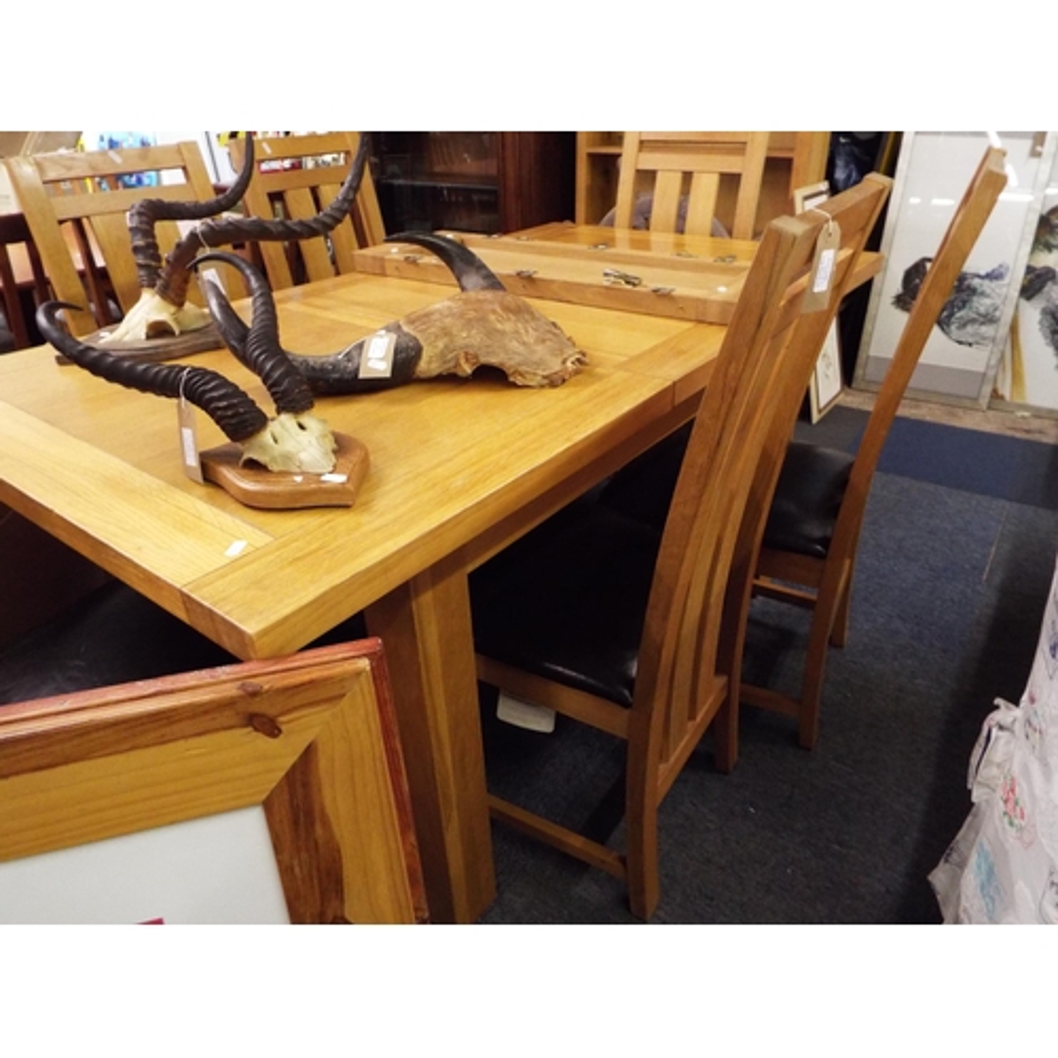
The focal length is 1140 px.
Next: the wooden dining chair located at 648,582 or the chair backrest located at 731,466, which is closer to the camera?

the chair backrest

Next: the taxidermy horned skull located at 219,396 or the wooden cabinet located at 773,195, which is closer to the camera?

the taxidermy horned skull

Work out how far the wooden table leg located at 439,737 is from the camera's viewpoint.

1.749 m

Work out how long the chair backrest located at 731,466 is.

0.876 m

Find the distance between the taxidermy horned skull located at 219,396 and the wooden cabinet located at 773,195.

3.191 m

